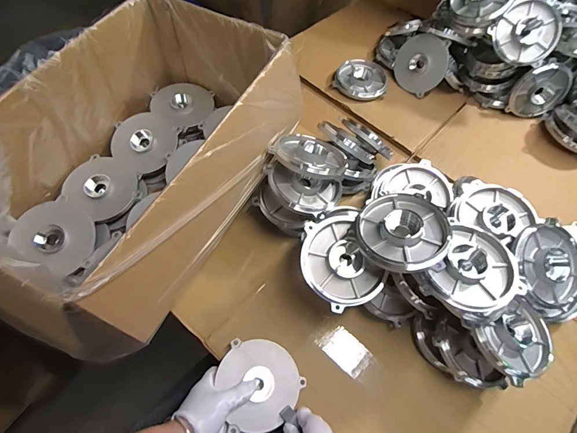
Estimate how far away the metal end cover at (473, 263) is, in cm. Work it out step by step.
Opposite edges: (450, 228), (522, 284)
Real span: about 10.9 cm
Span in the image = sqrt((522 - 450)^2 + (284 - 228)^2) = 91 px
Focal length: about 350 px
Distance from the camera = focal length * real span / span in the image = 350 * 10.9 / 91 = 41.9 cm
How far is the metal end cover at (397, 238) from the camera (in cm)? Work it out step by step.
Opposite edges: (355, 233), (451, 233)
Real span: about 12.1 cm
Span in the image = 451 - 355 = 96 px
Distance from the camera = focal length * real span / span in the image = 350 * 12.1 / 96 = 44.1 cm
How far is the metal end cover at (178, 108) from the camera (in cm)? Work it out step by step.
Opposite edges: (149, 105), (215, 105)
Real span: about 12.2 cm
Span in the image = 215 - 149 = 66 px
Distance from the camera = focal length * real span / span in the image = 350 * 12.2 / 66 = 64.7 cm
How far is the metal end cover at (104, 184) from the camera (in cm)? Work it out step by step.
Opposite edges: (75, 168), (128, 209)
Real span: about 10.6 cm
Span in the image = sqrt((128 - 75)^2 + (209 - 168)^2) = 67 px
Distance from the camera = focal length * real span / span in the image = 350 * 10.6 / 67 = 55.4 cm
